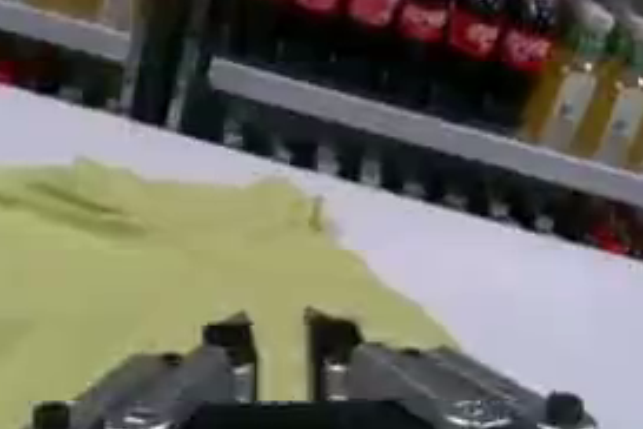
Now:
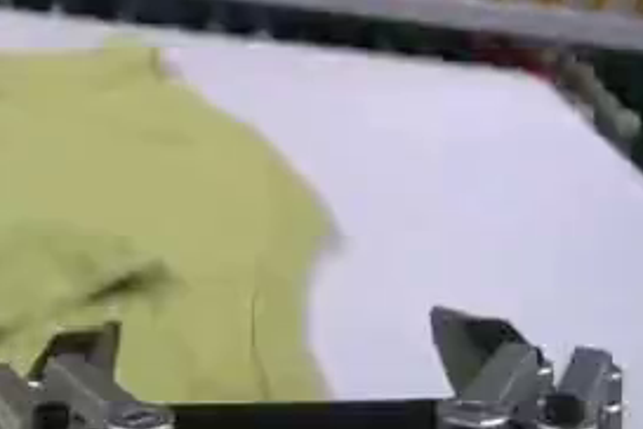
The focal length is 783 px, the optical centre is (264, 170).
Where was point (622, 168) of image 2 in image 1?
out of view
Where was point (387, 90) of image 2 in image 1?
[560, 281]
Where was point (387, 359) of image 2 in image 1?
out of view
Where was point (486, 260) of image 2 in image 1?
out of view
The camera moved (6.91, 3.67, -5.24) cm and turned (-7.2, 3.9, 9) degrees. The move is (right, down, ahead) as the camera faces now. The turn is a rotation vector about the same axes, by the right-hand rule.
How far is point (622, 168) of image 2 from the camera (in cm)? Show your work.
In image 1: out of view, so can't triangulate
Depth by eye: about 50.2 cm
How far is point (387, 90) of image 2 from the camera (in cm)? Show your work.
In image 1: (560, 281)
Lens distortion: small
Without the rotation = (560, 281) rotated by (7.2, -3.9, -9) degrees = (505, 139)
Disparity in x = 505 - 387 = 118 px
Pixels from centre = 505 - 264 = 241 px
Depth = (focal length * move right - pixels from centre * move ahead) / disparity = (783 * 6.91 - 241 * (-5.24)) / 118 = (5410.53 - (-1262.84)) / 118 = 6673.37 / 118 = 56.6 cm
